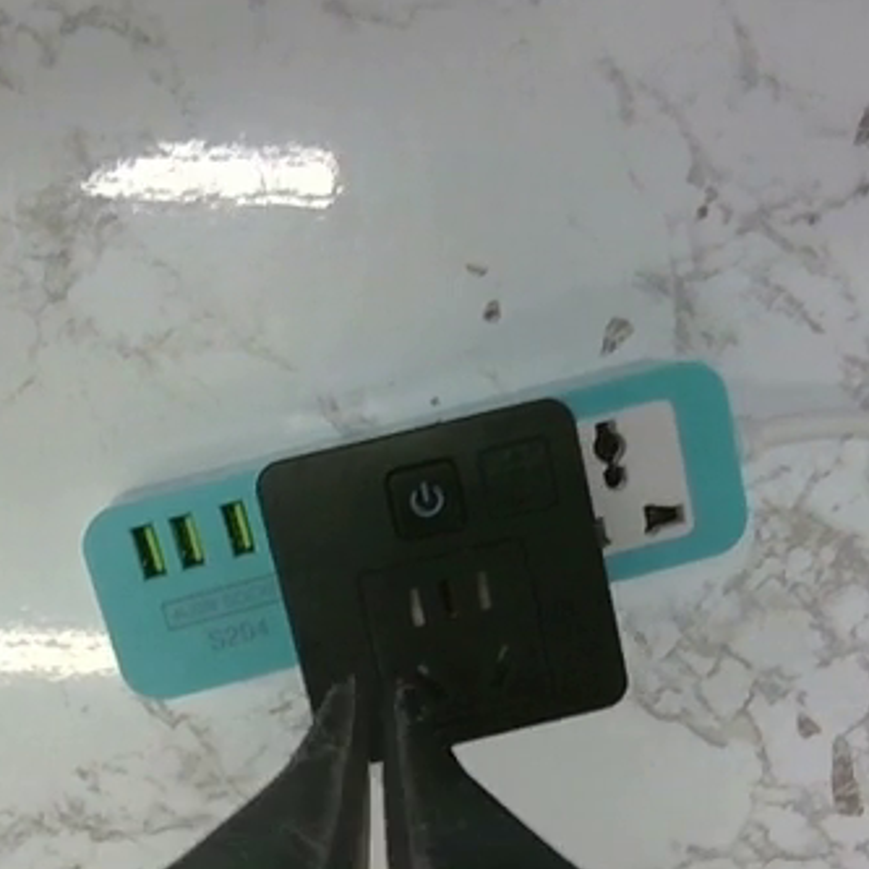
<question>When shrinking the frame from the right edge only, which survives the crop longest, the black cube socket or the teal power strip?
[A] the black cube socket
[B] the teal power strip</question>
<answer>B</answer>
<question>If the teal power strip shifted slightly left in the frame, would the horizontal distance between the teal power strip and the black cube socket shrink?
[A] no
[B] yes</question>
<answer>A</answer>
